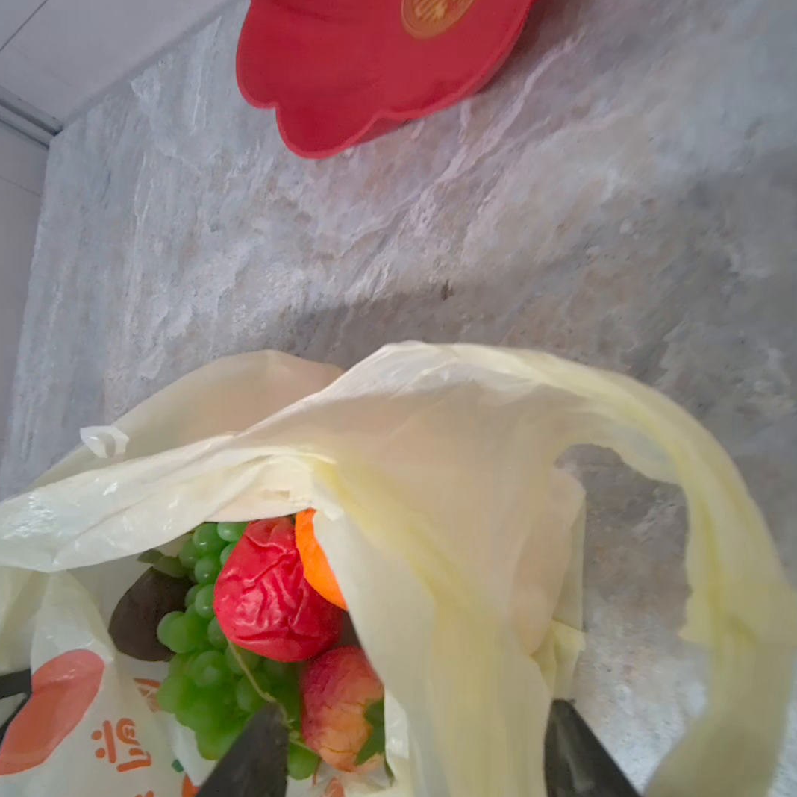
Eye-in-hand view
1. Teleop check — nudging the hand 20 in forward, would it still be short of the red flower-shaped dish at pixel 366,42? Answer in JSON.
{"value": false}
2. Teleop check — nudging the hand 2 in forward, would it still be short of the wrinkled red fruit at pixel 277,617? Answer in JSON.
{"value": true}
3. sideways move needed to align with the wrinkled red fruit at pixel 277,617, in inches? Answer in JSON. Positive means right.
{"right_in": -2.6}
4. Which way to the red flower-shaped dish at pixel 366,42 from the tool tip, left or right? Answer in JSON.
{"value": "left"}
